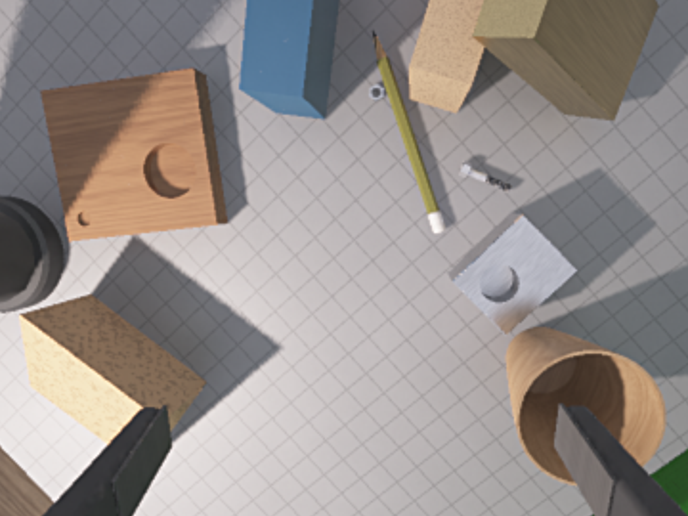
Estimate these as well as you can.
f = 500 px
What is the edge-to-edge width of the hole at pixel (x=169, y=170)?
39 mm.

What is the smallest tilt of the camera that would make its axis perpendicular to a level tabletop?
10 degrees.

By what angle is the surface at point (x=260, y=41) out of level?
0 degrees.

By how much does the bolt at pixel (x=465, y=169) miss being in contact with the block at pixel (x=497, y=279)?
14 mm.

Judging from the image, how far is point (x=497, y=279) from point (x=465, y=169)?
80 mm.

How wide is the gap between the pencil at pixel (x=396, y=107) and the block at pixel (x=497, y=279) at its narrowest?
24 mm.

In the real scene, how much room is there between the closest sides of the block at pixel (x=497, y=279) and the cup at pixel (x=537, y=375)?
12 mm.

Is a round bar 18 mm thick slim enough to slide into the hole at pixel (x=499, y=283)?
Yep.

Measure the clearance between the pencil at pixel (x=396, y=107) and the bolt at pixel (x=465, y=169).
20 mm.

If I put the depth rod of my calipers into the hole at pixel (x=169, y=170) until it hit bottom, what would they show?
10 mm.

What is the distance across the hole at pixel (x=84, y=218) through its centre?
11 mm.

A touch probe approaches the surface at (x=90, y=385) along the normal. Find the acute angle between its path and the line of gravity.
36 degrees.

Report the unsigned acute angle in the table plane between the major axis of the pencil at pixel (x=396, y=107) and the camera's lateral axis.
70 degrees.

